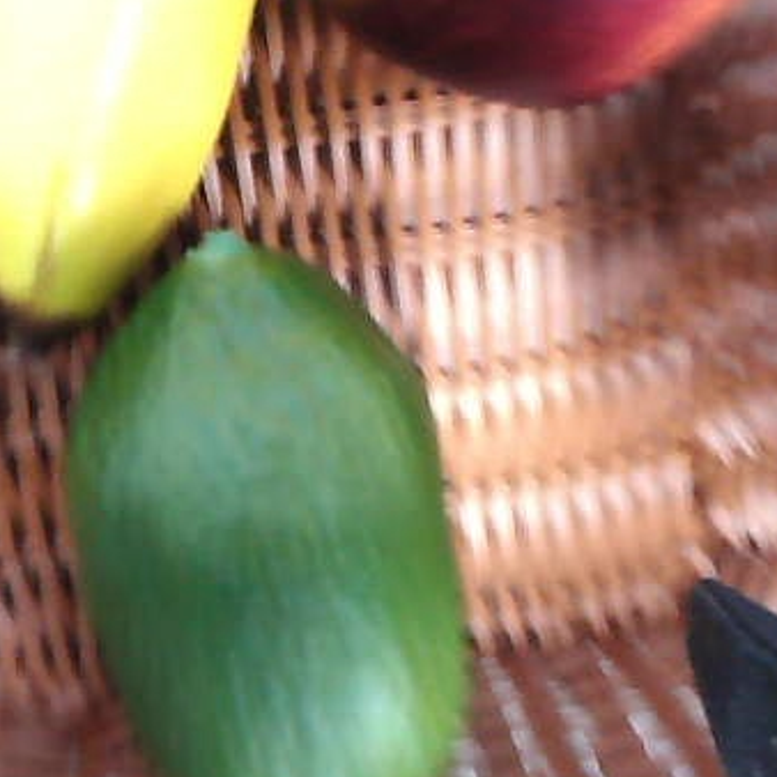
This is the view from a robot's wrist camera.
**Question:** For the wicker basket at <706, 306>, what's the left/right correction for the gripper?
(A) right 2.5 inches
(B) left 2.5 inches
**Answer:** A

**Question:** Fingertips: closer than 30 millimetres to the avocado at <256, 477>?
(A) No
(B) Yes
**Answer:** B

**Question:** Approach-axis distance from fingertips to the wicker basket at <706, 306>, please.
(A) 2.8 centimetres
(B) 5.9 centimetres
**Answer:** B

